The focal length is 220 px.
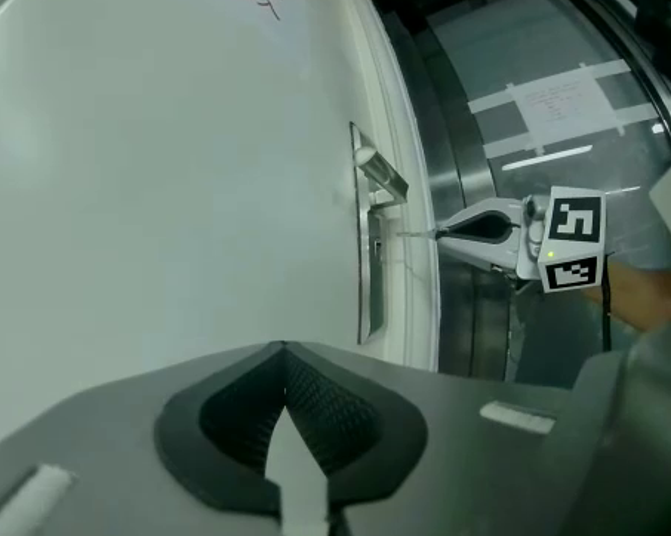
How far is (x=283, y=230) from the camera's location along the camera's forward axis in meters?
0.202

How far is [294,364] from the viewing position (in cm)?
10.0

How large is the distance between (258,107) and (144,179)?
0.449 ft

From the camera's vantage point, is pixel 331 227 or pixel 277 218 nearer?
pixel 277 218

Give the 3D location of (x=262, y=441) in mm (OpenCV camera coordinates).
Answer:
(-30, 84, 91)

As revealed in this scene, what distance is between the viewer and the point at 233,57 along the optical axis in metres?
0.147

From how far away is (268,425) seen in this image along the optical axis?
95 mm

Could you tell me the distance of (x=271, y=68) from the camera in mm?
189

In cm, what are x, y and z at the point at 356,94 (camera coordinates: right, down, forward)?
(5.4, -33.0, 35.9)

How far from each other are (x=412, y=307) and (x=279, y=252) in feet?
0.879

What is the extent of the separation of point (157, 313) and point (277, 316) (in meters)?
0.101

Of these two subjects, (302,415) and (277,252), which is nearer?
(302,415)

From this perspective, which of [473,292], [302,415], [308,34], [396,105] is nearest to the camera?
[302,415]

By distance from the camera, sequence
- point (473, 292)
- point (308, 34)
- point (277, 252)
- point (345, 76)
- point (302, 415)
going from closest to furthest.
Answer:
point (302, 415)
point (277, 252)
point (308, 34)
point (345, 76)
point (473, 292)

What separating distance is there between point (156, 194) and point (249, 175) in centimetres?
8.2

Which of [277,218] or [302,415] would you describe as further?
[277,218]

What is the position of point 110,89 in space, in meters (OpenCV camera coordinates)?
(-0.145, -0.117, 0.071)

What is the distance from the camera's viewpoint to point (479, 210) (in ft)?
0.882

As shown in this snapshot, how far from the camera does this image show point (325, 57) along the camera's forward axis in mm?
284

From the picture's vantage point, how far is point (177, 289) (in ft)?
0.406

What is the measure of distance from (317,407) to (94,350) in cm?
12.7

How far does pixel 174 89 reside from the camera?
0.108 meters

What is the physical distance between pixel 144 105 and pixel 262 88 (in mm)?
131
